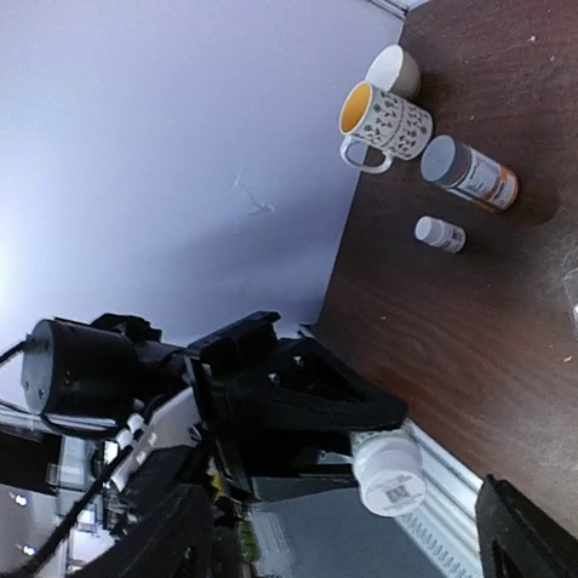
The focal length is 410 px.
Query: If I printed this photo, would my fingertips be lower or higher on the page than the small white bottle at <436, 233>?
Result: lower
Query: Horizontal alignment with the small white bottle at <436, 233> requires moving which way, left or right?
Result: right
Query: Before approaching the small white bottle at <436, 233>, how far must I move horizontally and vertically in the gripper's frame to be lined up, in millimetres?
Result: 114 right / 43 down
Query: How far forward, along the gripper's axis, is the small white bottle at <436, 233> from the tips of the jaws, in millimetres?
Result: 395
